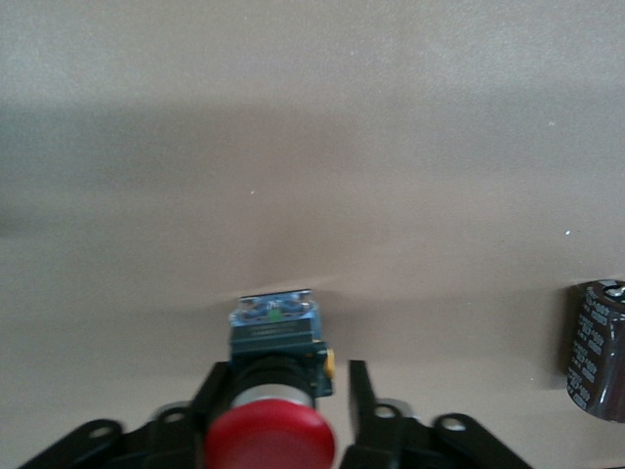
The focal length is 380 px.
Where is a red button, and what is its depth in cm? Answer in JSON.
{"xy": [270, 434], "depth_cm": 10.6}
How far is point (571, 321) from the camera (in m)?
0.189
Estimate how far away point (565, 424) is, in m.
0.215
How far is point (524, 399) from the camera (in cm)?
20.6
